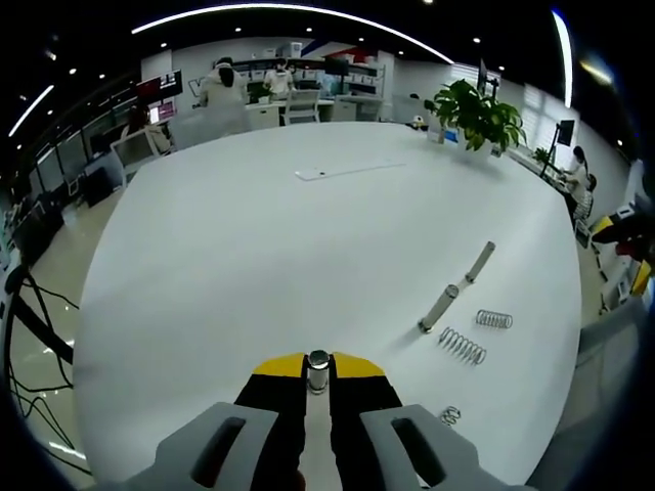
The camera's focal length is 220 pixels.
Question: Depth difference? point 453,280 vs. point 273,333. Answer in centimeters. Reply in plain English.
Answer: 5 centimetres.

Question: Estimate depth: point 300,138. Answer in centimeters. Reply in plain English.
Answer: It's roughly 67 centimetres from the lens.

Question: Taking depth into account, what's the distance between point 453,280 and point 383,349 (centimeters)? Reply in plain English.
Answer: They're about 13 centimetres apart.

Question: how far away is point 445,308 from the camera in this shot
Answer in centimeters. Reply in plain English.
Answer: It's 15 centimetres away.

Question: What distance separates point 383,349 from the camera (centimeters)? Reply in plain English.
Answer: Looks like 17 centimetres.

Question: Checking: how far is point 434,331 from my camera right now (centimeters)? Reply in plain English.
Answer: I'd estimate 18 centimetres.

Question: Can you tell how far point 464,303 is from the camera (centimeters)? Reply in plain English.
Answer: Maybe 20 centimetres.

